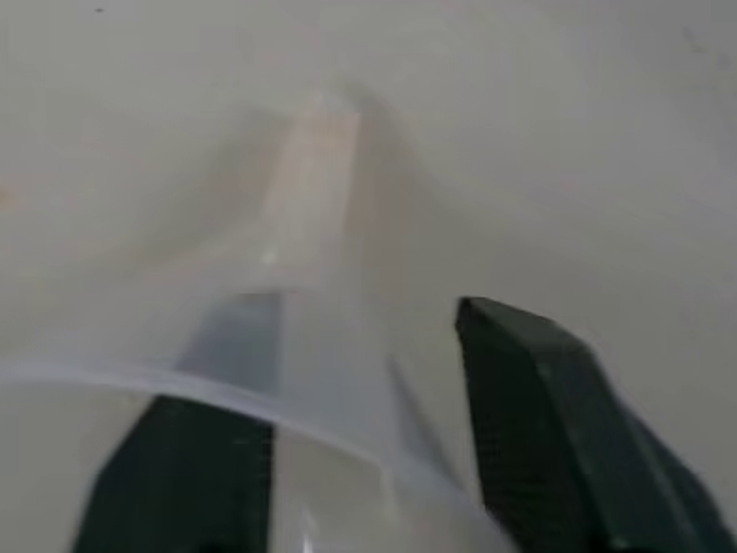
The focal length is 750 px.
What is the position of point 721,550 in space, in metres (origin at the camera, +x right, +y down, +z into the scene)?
(0.029, 0.022, 0.062)

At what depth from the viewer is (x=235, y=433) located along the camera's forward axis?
0.213 feet

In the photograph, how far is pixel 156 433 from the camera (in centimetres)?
6.5

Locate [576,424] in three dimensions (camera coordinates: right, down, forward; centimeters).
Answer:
(1.8, 1.3, 6.7)

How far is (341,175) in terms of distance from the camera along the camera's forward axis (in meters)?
0.13

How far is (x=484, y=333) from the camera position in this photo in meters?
0.09

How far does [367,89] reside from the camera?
136mm

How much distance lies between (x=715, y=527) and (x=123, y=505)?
0.161ft

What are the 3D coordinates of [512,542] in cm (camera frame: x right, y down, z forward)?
(1.4, 2.7, 7.6)

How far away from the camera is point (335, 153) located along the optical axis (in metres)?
0.13

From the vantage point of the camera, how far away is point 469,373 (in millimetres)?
94

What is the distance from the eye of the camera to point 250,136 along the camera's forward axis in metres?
0.13

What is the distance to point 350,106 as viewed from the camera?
0.13 m
